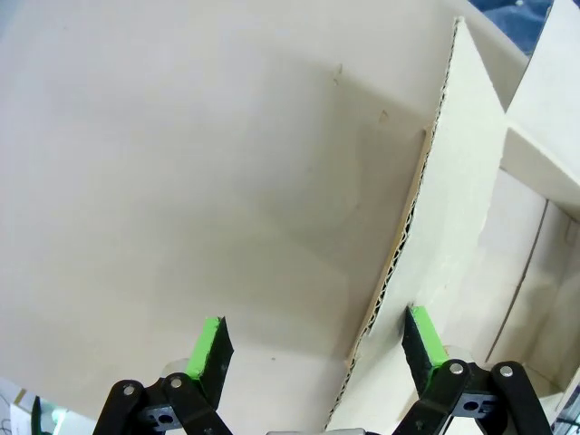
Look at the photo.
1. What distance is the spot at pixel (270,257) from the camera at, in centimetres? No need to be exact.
Around 28 centimetres.
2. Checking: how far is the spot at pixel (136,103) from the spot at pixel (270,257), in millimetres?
It comes to 173 millimetres.
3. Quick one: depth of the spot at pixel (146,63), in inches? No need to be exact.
The spot at pixel (146,63) sits about 9 inches away.
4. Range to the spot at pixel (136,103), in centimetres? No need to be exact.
It's 23 centimetres away.
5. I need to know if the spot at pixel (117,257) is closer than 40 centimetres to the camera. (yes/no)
Yes
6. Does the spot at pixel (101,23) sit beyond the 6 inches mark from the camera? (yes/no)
Yes
